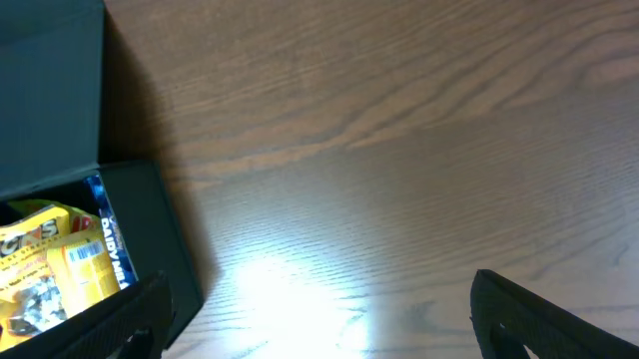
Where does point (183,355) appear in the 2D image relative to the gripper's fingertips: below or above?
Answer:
below
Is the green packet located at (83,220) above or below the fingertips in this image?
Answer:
above
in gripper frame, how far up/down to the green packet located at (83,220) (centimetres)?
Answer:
down by 11.5 cm
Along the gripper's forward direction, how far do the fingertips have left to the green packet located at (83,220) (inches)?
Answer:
roughly 8.8 in
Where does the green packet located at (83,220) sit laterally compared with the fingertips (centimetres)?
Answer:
left by 25.3 cm
